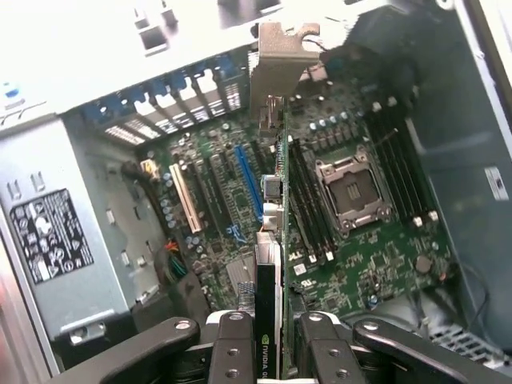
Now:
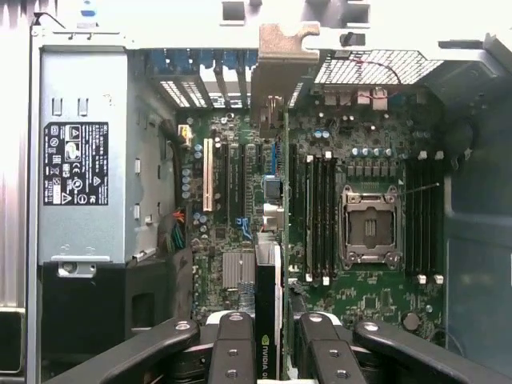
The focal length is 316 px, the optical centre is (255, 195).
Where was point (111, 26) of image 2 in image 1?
[37, 98]
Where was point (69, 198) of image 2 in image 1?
[56, 269]
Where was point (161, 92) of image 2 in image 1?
[110, 139]
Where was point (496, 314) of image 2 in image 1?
[492, 229]
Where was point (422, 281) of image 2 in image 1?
[419, 223]
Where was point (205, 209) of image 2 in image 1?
[194, 230]
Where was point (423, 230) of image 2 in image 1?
[403, 175]
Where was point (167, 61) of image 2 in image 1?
[103, 109]
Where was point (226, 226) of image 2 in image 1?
[220, 239]
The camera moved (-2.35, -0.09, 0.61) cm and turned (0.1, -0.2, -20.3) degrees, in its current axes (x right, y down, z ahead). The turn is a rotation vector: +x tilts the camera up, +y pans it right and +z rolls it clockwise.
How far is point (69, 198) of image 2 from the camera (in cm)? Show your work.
In image 1: (56, 269)
Lens distortion: small
Corrected for the turn = (56, 269) rotated by (-0.1, 0.2, 20.3) degrees = (44, 196)
Shift in x = 44 − 69 = -25 px
Pixels from centre = 44 − 255 = -211 px
Depth = (focal length × move right − pixels from centre × move ahead) ÷ shift = (316 × (-2.35) − (-211) × 0.61) ÷ (-25) = (-742.6 − (-128.71)) ÷ (-25) = -613.89 ÷ (-25) = 24.6 cm
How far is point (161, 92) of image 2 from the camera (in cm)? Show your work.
In image 1: (110, 139)
Lens distortion: small
Corrected for the turn = (110, 139) rotated by (-0.1, 0.2, 20.3) degrees = (140, 93)
Shift in x = 140 − 161 = -21 px
Pixels from centre = 140 − 255 = -115 px
Depth = (focal length × move right − pixels from centre × move ahead) ÷ shift = (316 × (-2.35) − (-115) × 0.61) ÷ (-21) = (-742.6 − (-70.15)) ÷ (-21) = -672.45 ÷ (-21) = 32.0 cm
